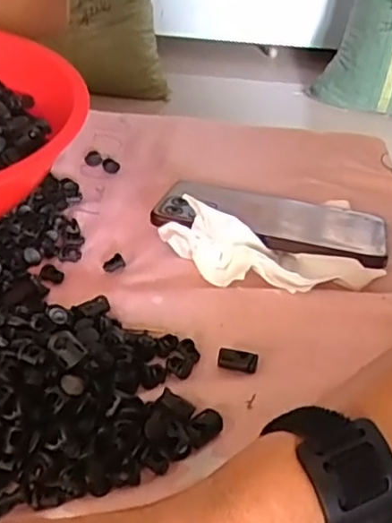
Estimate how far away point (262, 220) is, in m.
0.425
